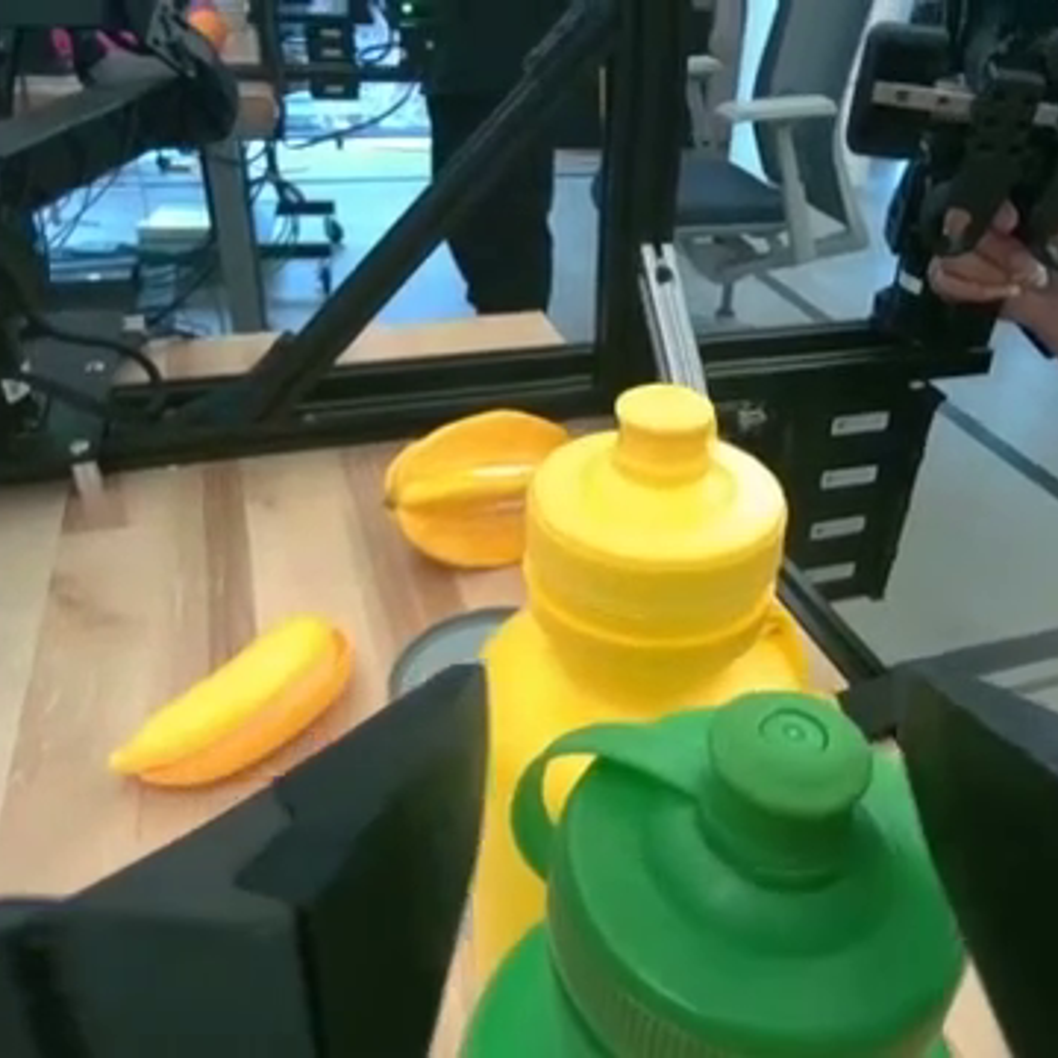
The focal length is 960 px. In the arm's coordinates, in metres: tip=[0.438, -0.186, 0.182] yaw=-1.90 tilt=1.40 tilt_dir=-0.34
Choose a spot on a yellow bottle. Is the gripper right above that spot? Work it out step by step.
Yellow bottle: at (645, 592)
Spot straight below the gripper: (703, 750)
Gap right in the picture ~ -0.005 m
Gap up in the picture ~ 0.050 m
Picture right, in the arm's axes = (cos(yaw), sin(yaw)) = (cos(-1.90), sin(-1.90)) = (-0.323, -0.946)
Picture up, in the arm's axes = (-sin(yaw), cos(yaw)) = (0.946, -0.323)
Move = gap right * picture right + gap up * picture up = -0.005 * (-0.323, -0.946) + 0.050 * (0.946, -0.323) = (0.049, -0.011) m
New position = tip + move = (0.438, -0.186) + (0.049, -0.011) = (0.487, -0.197) m
Length of the move = sqrt(0.049**2 + (-0.011)**2) = 0.050 m
Lined up (within 0.02 m)? 0.050 >= 0.02, so no
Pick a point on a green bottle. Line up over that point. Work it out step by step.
Green bottle: at (739, 856)
Spot straight below the gripper: (703, 750)
Gap right in the picture ~ 0.003 m
Gap up in the picture ~ -0.014 m
Picture right, in the arm's axes = (cos(yaw), sin(yaw)) = (cos(-1.90), sin(-1.90)) = (-0.323, -0.946)
Picture up, in the arm's axes = (-sin(yaw), cos(yaw)) = (0.946, -0.323)
Move = gap right * picture right + gap up * picture up = 0.003 * (-0.323, -0.946) + (-0.014) * (0.946, -0.323) = (-0.014, 0.002) m
New position = tip + move = (0.438, -0.186) + (-0.014, 0.002) = (0.424, -0.184) m
Length of the move = sqrt((-0.014)**2 + 0.002**2) = 0.014 m
Lined up already (within 0.02 m)? 0.014 < 0.02, so yes
